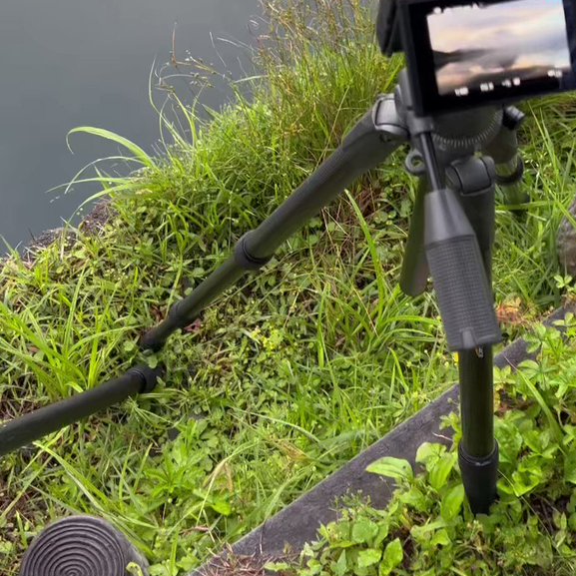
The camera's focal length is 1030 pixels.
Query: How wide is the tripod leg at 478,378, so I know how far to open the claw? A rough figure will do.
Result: My estimate is 2 centimetres.
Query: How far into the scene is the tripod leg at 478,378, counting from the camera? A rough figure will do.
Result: It's roughly 67 centimetres from the lens.
